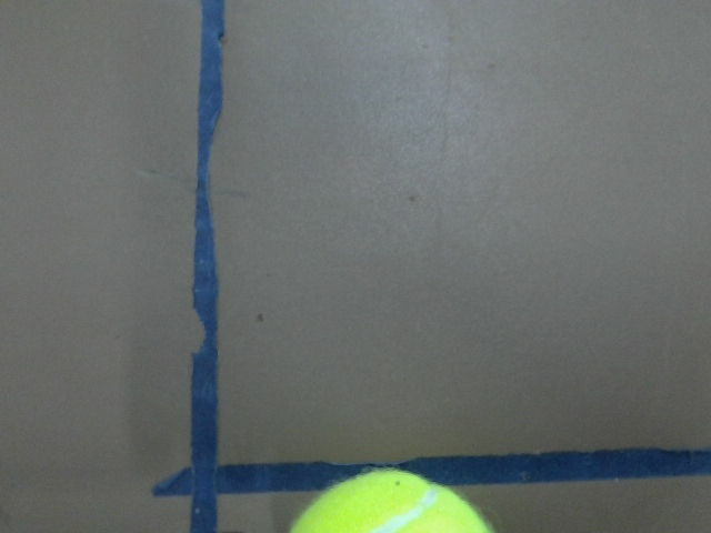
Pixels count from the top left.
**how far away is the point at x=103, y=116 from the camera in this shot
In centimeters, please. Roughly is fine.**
22

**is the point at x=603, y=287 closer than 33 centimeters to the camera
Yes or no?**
yes

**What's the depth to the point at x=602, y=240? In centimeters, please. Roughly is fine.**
20

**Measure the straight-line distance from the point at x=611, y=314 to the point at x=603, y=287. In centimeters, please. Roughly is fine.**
1

